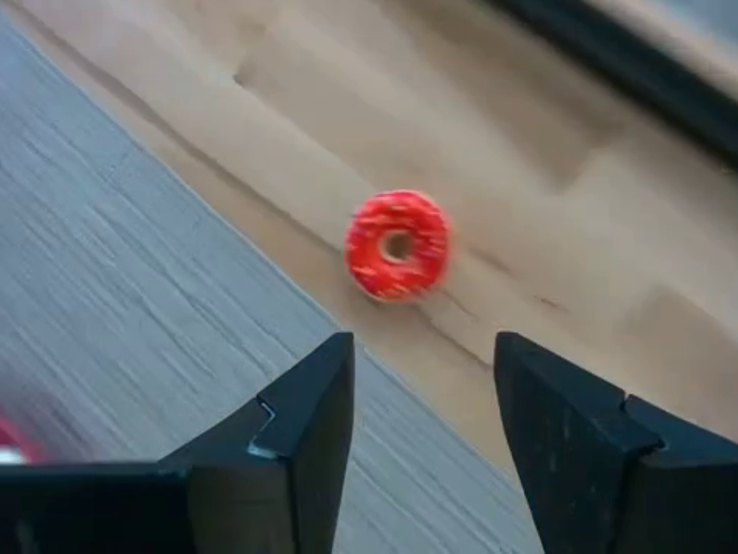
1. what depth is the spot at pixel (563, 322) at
Approximately 21.6cm.
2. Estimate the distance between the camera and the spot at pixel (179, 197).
I'd estimate 25.3cm.
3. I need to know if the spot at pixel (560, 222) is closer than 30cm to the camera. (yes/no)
yes
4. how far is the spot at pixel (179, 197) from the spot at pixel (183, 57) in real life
Approximately 7.0cm.
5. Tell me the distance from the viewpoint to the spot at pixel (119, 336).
Maybe 26.0cm.
